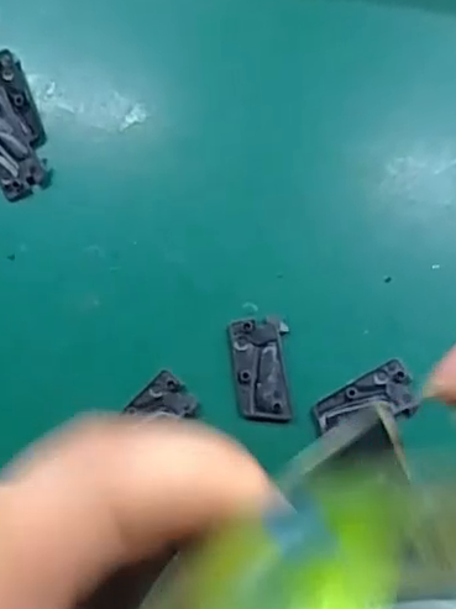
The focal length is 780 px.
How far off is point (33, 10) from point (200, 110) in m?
0.07

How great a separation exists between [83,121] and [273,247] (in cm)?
8.1

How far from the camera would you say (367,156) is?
271 mm

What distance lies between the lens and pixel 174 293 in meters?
0.27

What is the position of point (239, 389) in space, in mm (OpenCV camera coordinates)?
(4, 28, 260)

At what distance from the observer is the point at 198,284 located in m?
0.27

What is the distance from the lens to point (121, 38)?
0.29 metres

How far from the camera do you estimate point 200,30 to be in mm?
284

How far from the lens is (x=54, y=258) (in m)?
0.27

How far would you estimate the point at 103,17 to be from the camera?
288 mm

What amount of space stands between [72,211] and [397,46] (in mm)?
121

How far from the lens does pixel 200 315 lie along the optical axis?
0.27 m

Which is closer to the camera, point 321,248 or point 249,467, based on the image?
point 249,467

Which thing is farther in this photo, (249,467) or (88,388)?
(88,388)

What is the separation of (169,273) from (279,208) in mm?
43

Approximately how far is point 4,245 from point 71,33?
79 mm

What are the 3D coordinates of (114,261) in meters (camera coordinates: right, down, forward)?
(-0.039, -0.015, 0.272)

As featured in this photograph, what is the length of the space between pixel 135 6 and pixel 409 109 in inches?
4.00

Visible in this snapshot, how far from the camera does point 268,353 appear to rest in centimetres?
26.0

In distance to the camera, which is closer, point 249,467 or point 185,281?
point 249,467

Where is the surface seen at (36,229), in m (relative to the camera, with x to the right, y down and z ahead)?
(-0.067, -0.026, 0.276)
